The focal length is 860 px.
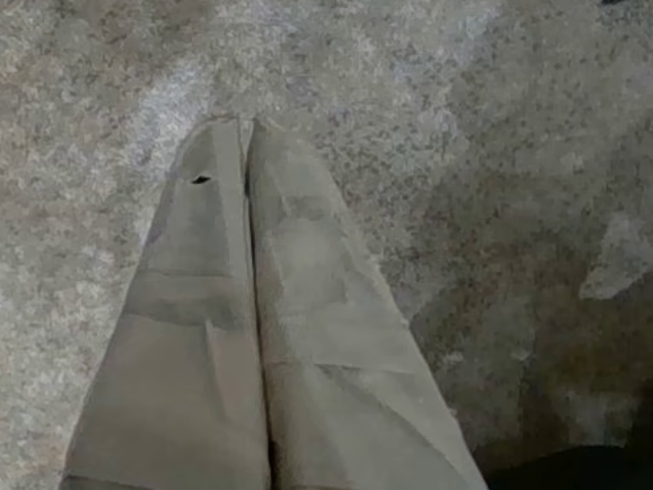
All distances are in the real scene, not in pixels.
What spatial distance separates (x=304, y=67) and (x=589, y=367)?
25.9cm

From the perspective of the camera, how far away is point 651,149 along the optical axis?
0.537 metres

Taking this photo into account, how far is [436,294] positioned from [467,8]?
0.561ft

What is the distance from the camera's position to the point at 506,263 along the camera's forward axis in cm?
54.4

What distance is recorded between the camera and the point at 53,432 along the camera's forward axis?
529 mm

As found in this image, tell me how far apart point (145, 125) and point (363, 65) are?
131mm

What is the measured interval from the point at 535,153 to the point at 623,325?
12.4cm

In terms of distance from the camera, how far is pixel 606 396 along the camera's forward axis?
1.895 ft

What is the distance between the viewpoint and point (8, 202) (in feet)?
1.597

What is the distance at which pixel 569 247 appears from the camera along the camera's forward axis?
0.547 meters

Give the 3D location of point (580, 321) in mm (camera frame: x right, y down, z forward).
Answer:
(150, 45, 561)

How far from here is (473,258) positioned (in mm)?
540

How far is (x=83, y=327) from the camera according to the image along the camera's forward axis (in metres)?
0.516

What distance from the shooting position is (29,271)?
1.641 ft

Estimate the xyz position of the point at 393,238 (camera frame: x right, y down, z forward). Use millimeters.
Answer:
(37, -4, 529)

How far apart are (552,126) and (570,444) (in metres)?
0.204

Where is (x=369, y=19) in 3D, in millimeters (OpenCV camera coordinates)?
(23, -129, 491)

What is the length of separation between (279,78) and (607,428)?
1.000 feet
